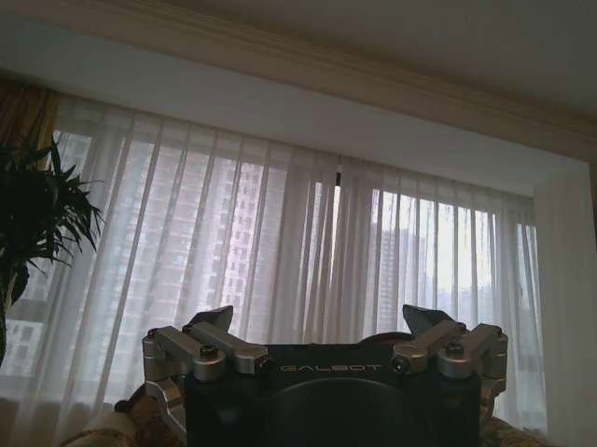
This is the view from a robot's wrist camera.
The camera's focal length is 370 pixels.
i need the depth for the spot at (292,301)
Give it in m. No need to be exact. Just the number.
2.56
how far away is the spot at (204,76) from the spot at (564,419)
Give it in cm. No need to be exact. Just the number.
288
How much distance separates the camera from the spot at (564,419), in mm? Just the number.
2199
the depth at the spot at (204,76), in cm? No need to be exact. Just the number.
194
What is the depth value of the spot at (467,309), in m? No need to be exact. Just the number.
2.89
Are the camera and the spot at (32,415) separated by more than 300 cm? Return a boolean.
false
